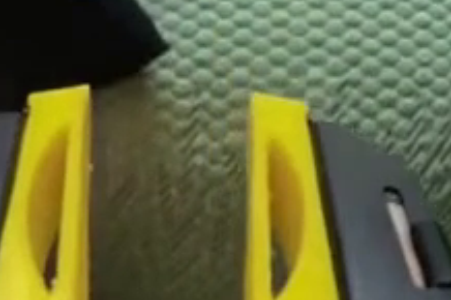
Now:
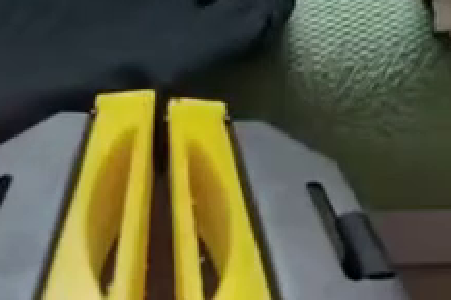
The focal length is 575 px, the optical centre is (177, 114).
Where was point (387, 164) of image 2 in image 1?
out of view
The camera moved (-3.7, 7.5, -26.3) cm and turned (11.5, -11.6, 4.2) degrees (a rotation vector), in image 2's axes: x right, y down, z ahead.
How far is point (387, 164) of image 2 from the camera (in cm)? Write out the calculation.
Match in image 1: out of view, so can't triangulate
Depth: about 42.8 cm
